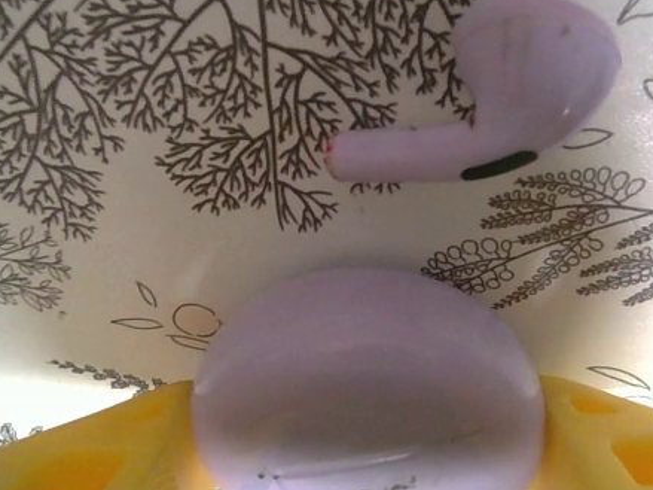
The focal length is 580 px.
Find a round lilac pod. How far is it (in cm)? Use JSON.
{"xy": [369, 401], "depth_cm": 6.6}
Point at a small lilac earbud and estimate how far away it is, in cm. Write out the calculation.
Pixel: (537, 58)
Edges: (407, 181), (584, 9)
Span in pixels = √((584 − 407)² + (181 − 9)²) = 247 px
True span ≈ 2.5 cm
Depth = focal length × true span / span in pixels = 580 × 2.5 / 247 = 5.9 cm
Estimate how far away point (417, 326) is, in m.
0.07
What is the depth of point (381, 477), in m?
0.07
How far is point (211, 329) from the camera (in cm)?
9.1
